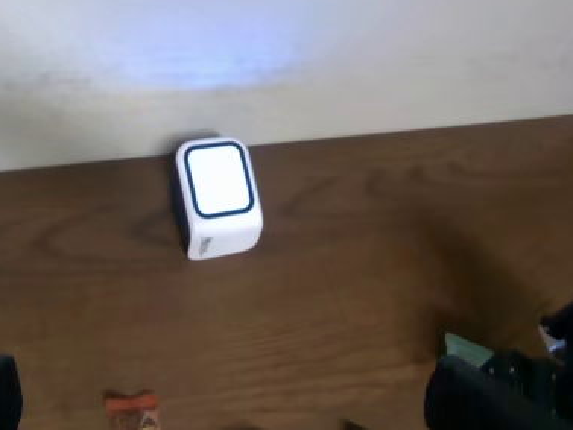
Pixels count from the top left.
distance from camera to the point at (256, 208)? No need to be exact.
Roughly 57 centimeters
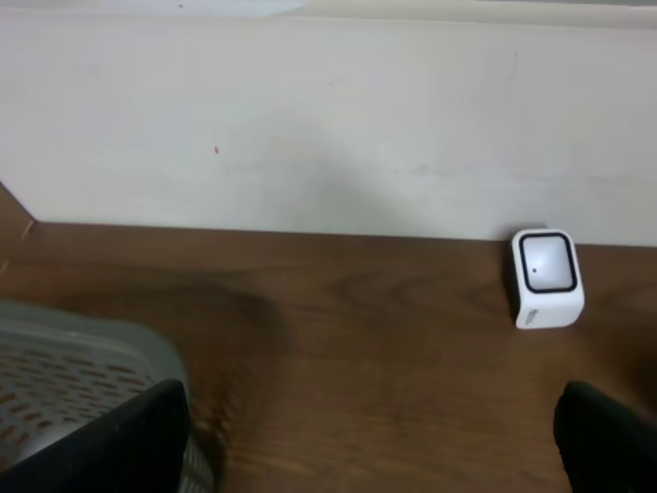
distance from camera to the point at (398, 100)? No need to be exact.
Roughly 52 centimeters
